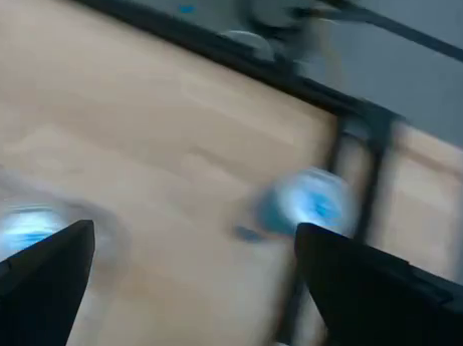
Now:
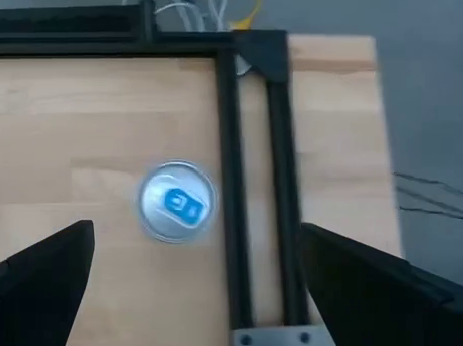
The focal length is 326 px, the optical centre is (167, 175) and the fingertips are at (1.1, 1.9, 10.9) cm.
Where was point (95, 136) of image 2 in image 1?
[216, 134]
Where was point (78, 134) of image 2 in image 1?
[204, 127]
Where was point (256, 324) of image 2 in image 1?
out of view
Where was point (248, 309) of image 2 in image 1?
[291, 328]
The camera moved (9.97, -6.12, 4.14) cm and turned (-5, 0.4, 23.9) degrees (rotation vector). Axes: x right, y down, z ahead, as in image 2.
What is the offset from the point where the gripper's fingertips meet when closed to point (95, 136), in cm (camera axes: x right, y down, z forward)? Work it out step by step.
In image 1: (216, 134)
Lens distortion: small
Without the rotation = (216, 134) rotated by (5, -0.4, -23.9) degrees = (188, 89)
Disparity in x = 188 − 95 = 93 px
Pixels from centre = 188 − 167 = 21 px
Depth = (focal length × move right − pixels from centre × move ahead) ÷ disparity = (326 × 9.97 − 21 × 4.14) ÷ 93 = (3250.22 − 86.94) ÷ 93 = 3163.28 ÷ 93 = 34.0 cm
Right of the camera = (x − centre x) × depth ÷ focal length = (95 − 167) × 34.0 ÷ 326 = -7.5 cm
Down from the camera = (y − centre y) × depth ÷ focal length = (136 − 175) × 34.0 ÷ 326 = -4.1 cm
Offset = (right, down, depth) − fingertips = (-7.5, -4.1, 34.0) − (1.1, 1.9, 10.9) = (-8.6, -6.0, 23.1) cm
Is that point where the fingertips would close? no
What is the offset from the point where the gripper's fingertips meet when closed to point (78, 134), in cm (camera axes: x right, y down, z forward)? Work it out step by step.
In image 1: (204, 127)
Lens distortion: small
Without the rotation = (204, 127) rotated by (5, -0.4, -23.9) degrees = (173, 88)
Disparity in x = 173 − 78 = 95 px
Pixels from centre = 173 − 167 = 6 px
Depth = (focal length × move right − pixels from centre × move ahead) ÷ disparity = (326 × 9.97 − 6 × 4.14) ÷ 95 = (3250.22 − 24.84) ÷ 95 = 3225.38 ÷ 95 = 34.0 cm
Right of the camera = (x − centre x) × depth ÷ focal length = (78 − 167) × 34.0 ÷ 326 = -9.3 cm
Down from the camera = (y − centre y) × depth ÷ focal length = (134 − 175) × 34.0 ÷ 326 = -4.3 cm
Offset = (right, down, depth) − fingertips = (-9.3, -4.3, 34.0) − (1.1, 1.9, 10.9) = (-10.4, -6.2, 23.1) cm
Is that point where the fingertips would close? no
